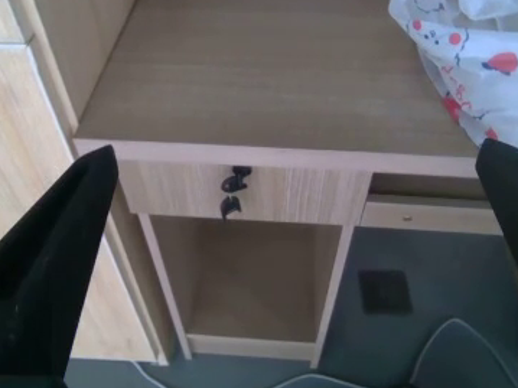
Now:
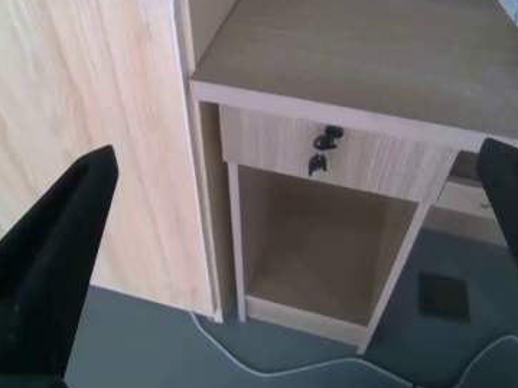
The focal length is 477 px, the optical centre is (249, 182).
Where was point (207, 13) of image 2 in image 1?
[80, 62]
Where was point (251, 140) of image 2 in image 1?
[156, 190]
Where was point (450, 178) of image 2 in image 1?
[370, 198]
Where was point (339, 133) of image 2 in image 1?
[248, 171]
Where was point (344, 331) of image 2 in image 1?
[294, 349]
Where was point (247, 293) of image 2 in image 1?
[188, 332]
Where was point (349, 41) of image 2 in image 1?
[245, 68]
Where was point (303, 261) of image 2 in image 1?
[241, 286]
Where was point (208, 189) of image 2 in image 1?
[122, 242]
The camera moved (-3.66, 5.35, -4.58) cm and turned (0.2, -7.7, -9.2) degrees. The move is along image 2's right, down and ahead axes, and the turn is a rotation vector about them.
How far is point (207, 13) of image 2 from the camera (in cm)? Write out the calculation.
In image 1: (80, 62)
Lens distortion: small
Corrected for the turn = (80, 62) rotated by (-0.2, 7.7, 9.2) degrees = (169, 48)
Parallax in x = 169 − 207 = -38 px
Pixels from centre = 169 − 249 = -80 px
Depth = (focal length × move right − pixels from centre × move ahead) / parallax = (477 × (-3.66) − (-80) × (-4.58)) / (-38) = (-1745.82 − 366.4) / (-38) = -2112.22 / (-38) = 55.6 cm
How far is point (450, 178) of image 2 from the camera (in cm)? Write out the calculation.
In image 1: (370, 198)
Lens distortion: small
Corrected for the turn = (370, 198) rotated by (-0.2, 7.7, 9.2) degrees = (436, 226)
Parallax in y = 226 − 178 = 48 px
Pixels from centre = 226 − 182 = 44 px
Depth = (focal length × move down − pixels from centre × move ahead) / parallax = (477 × 5.35 − 44 × (-4.58)) / 48 = (2551.95 − (-201.52)) / 48 = 2753.47 / 48 = 57.4 cm
